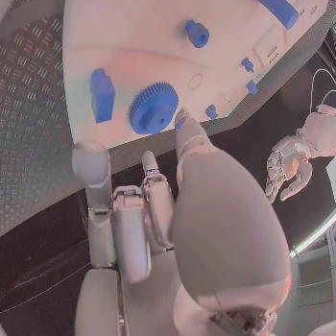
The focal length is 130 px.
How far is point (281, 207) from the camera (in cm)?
90.3
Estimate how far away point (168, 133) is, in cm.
24.3
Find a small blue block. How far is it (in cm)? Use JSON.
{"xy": [102, 95], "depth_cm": 6.1}
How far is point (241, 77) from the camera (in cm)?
21.4
